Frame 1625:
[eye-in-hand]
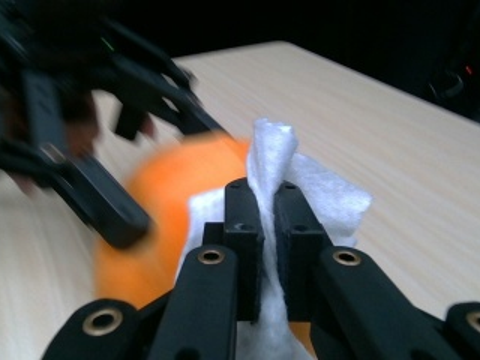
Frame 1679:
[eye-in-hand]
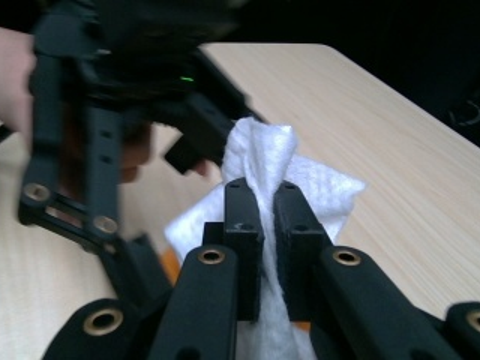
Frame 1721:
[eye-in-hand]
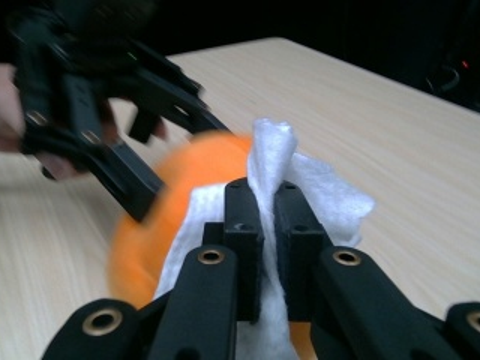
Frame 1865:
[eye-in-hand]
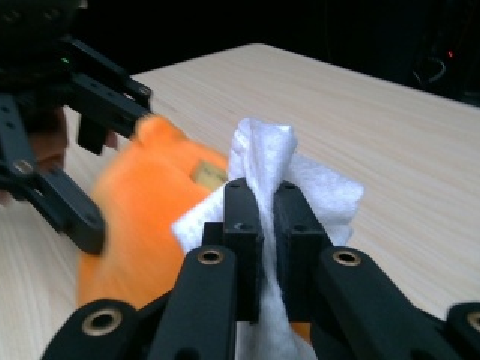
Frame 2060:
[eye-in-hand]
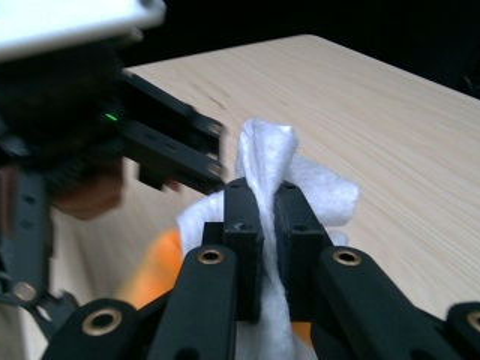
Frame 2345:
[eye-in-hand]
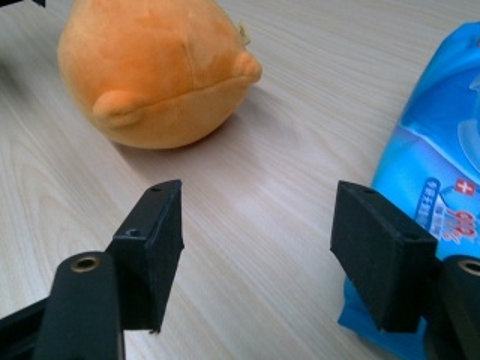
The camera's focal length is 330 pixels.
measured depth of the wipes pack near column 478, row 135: 15.2 centimetres
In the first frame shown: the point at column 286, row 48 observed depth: 67.8 centimetres
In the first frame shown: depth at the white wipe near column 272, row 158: 9.8 centimetres
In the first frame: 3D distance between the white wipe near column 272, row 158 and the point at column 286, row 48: 64.3 centimetres
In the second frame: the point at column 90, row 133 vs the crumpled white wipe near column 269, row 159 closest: the crumpled white wipe near column 269, row 159
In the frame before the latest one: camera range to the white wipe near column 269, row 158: 10.2 centimetres
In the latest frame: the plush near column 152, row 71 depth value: 18.5 centimetres
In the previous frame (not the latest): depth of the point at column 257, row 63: 56.6 centimetres
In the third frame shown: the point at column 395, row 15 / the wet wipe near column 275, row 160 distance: 168.7 centimetres
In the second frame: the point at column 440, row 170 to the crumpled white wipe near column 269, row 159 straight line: 40.6 centimetres
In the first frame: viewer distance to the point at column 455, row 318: 5.6 centimetres
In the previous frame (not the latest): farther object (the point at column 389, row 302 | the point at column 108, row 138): the point at column 108, row 138
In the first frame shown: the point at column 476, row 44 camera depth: 161.9 centimetres
